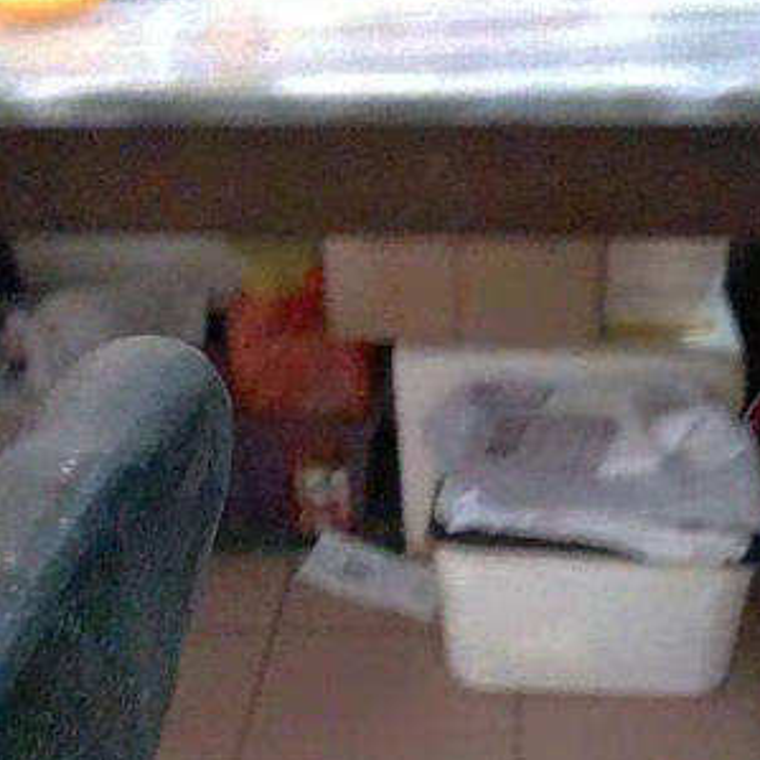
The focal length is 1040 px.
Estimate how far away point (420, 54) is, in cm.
59.5
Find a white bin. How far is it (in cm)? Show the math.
Pixel: (532, 621)
Edges: (443, 614), (734, 637)
Size in the image = √((734 − 443)² + (637 − 614)²) = 292 px
True size ≈ 28.6 cm
Depth = focal length × true size ÷ size in the image = 1040 × 28.6 ÷ 292 = 101.9 cm
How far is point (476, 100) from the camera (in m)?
0.53
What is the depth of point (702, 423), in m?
1.01
